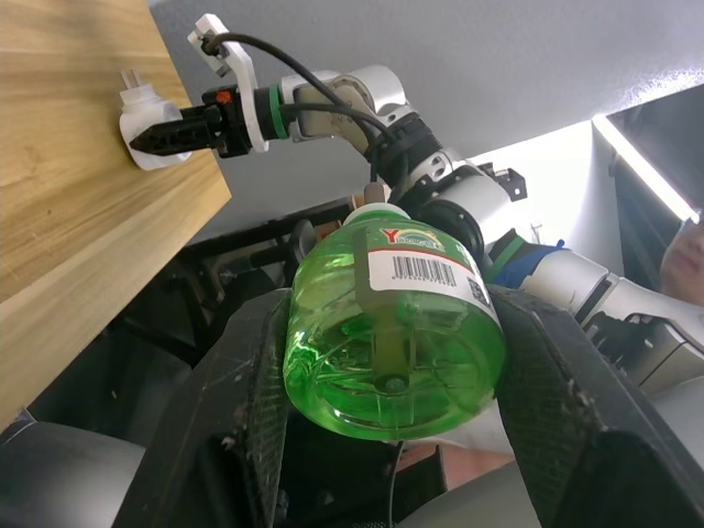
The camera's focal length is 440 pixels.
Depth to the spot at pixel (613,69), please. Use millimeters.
850 mm.
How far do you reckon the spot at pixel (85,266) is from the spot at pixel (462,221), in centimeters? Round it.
27 cm.
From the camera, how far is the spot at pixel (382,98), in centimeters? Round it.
36 cm.
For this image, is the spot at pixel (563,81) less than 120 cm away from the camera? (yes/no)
Yes.
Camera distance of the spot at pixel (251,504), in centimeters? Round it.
6 cm.
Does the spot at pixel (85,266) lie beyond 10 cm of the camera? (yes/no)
Yes.
